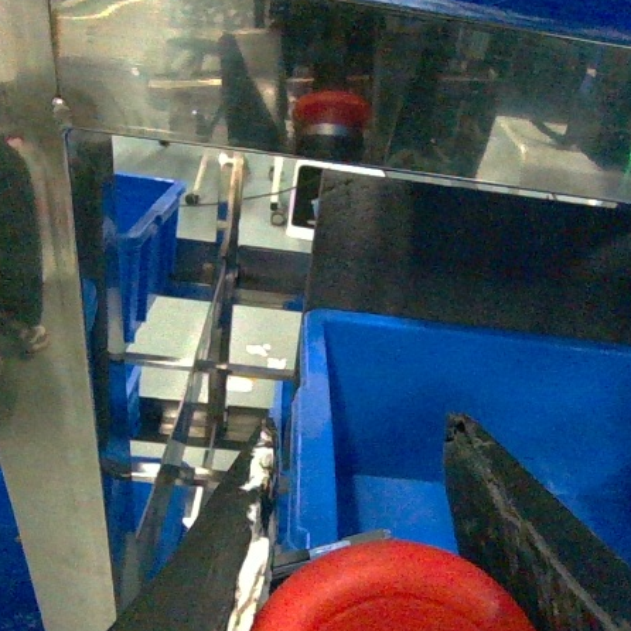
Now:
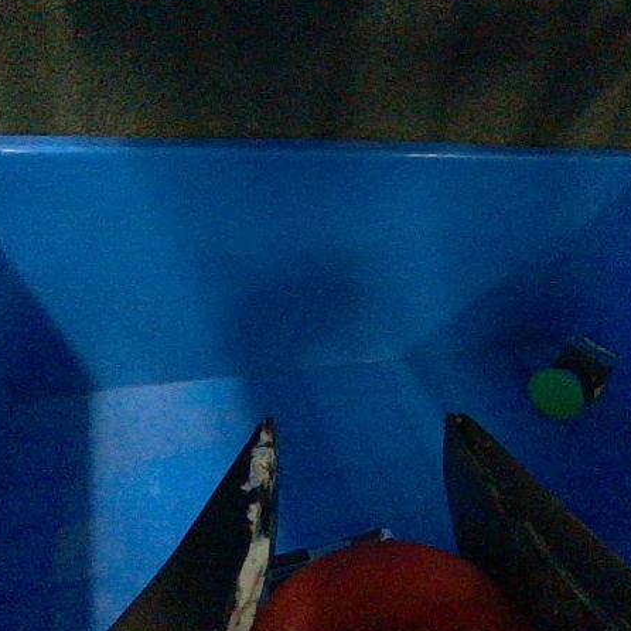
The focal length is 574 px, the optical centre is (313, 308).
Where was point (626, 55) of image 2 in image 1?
out of view
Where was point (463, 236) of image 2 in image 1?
out of view
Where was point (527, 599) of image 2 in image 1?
on the gripper
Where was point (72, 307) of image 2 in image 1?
[362, 415]
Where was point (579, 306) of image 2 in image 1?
out of view
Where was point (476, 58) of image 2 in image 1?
out of view
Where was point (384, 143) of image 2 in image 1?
[581, 341]
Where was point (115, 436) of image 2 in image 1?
[370, 505]
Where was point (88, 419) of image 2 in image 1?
[353, 490]
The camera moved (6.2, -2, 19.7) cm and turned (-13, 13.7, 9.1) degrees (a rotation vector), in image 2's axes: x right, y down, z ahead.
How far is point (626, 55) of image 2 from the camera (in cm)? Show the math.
In image 1: out of view, so can't triangulate
Depth: about 35.9 cm
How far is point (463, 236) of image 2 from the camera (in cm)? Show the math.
In image 1: out of view, so can't triangulate
Depth: about 37.9 cm
